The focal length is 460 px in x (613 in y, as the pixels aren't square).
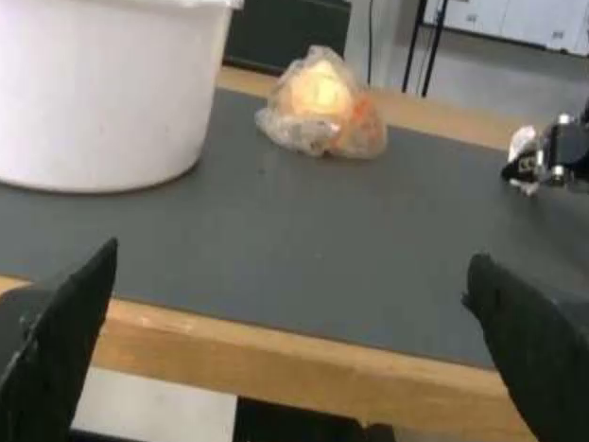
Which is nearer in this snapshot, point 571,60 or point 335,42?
point 335,42

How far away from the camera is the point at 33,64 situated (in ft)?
0.71

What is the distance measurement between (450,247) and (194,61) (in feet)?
0.62

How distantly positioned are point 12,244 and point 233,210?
0.420 ft

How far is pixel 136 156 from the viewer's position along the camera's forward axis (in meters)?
0.26

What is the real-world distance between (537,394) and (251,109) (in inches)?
16.52

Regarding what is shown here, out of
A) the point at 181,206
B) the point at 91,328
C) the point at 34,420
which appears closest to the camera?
the point at 34,420

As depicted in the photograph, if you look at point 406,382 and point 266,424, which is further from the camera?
point 266,424

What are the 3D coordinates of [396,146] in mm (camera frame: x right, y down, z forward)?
(105, -57, 494)

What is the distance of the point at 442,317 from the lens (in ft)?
0.80

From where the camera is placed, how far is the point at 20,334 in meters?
0.08

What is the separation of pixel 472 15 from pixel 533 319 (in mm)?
2970

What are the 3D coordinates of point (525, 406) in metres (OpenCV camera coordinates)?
(0.054, 0.033, 0.109)

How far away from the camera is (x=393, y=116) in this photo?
65.4 centimetres

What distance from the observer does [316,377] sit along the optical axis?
0.20m

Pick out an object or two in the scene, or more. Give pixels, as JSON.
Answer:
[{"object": "tissue", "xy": [523, 137]}]

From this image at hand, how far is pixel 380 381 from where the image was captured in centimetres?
20.5

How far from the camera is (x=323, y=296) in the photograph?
0.24 metres
